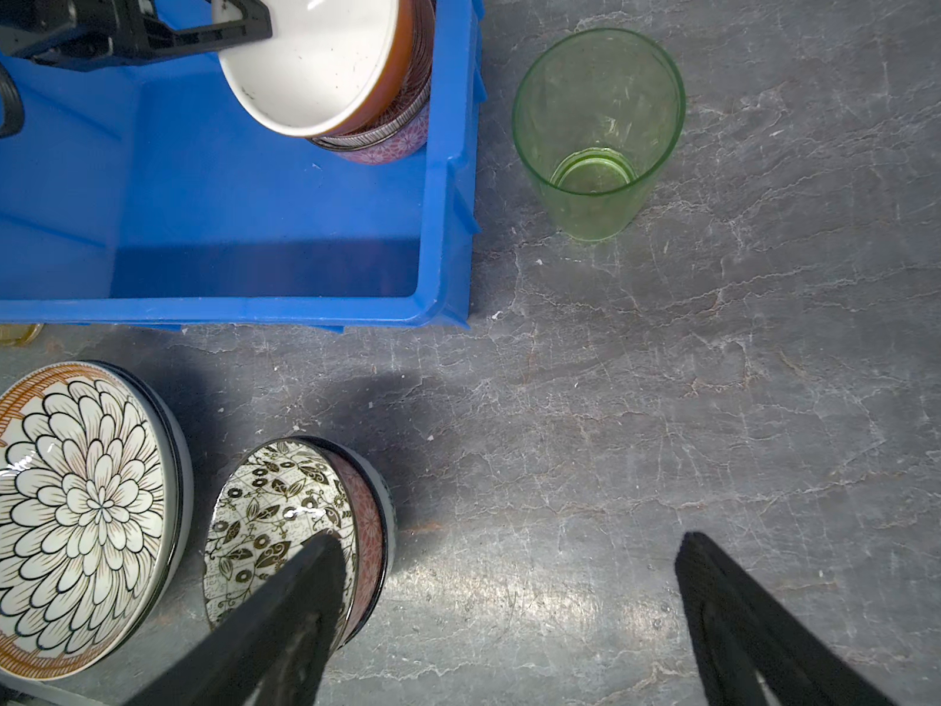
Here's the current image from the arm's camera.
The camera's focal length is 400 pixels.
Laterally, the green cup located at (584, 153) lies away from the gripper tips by six centimetres to the right.
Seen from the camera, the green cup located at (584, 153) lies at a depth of twenty-eight centimetres.
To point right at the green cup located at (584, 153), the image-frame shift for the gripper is up.
